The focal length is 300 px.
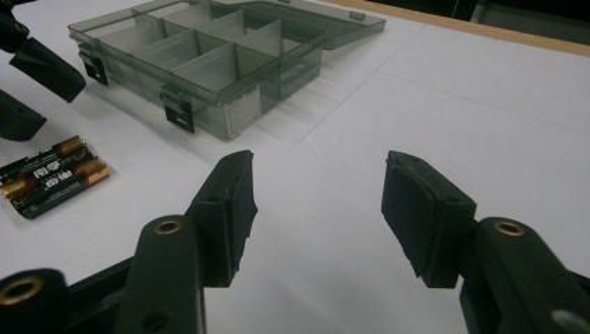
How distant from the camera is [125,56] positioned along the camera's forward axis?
22.8 centimetres

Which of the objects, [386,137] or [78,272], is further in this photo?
[386,137]

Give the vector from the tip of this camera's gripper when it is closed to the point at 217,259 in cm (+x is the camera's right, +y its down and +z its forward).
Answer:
(-2.8, 1.5, -3.7)

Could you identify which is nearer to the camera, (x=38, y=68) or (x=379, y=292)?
(x=379, y=292)

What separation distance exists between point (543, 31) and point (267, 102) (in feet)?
5.148

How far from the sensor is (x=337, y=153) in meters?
0.211

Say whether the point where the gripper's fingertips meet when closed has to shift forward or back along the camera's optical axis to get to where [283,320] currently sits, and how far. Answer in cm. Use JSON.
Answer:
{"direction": "forward", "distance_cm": 2.2}

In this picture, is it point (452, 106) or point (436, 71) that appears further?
point (436, 71)

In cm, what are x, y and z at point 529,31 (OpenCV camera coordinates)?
(101.0, -58.5, 128.3)

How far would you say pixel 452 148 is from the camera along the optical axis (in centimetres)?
21.7

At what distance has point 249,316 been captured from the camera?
0.446 feet

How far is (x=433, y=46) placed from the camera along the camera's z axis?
13.16 inches

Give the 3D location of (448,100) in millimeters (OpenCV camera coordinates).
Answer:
(134, -58, 259)

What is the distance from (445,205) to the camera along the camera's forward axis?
2.81 inches

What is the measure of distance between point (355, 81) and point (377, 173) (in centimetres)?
11.7

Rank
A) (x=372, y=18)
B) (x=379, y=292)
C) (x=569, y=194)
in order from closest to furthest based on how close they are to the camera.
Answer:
1. (x=379, y=292)
2. (x=569, y=194)
3. (x=372, y=18)

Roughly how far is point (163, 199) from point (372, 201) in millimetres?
126

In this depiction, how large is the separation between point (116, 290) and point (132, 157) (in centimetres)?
16.2

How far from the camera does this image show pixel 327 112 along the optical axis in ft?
0.806

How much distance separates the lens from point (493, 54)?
32.1 cm

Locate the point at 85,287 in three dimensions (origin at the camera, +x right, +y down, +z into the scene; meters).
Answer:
(-0.043, 0.025, 0.062)

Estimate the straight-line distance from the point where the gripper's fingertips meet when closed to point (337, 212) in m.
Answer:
0.069

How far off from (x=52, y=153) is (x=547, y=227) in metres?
0.304

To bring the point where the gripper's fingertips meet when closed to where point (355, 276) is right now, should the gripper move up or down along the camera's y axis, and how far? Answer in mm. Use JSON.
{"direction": "down", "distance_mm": 46}

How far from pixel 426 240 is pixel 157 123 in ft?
0.713

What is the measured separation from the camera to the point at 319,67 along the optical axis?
0.912 ft

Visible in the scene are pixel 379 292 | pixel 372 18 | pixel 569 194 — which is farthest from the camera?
pixel 372 18
